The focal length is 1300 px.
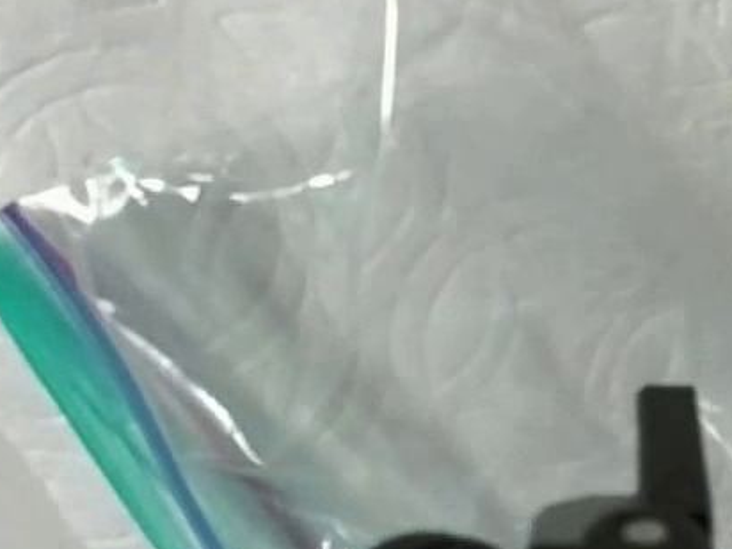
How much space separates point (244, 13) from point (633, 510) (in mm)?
120

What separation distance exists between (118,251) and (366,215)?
0.04 metres

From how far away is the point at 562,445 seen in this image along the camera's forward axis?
24.1cm

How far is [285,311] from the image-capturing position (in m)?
0.23

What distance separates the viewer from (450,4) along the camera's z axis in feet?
0.71

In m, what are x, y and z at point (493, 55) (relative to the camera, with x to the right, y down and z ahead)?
(0.021, -0.036, 0.218)

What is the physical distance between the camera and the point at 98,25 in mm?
217

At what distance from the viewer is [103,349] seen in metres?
0.23

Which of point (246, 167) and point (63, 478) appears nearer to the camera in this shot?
point (246, 167)

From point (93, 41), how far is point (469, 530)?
0.355 feet

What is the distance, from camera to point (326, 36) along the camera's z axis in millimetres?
217

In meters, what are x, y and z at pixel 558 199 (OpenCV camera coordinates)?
(0.034, -0.013, 0.226)

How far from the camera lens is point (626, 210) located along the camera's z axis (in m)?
0.23

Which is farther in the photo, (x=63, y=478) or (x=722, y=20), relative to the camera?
(x=63, y=478)

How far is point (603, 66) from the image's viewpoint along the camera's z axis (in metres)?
0.22

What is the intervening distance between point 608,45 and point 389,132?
40 millimetres

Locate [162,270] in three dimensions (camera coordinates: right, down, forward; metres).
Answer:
(-0.033, 0.000, 0.229)

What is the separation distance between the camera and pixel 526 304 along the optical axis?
0.23m

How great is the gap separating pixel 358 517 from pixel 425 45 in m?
0.09

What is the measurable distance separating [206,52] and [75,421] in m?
0.07
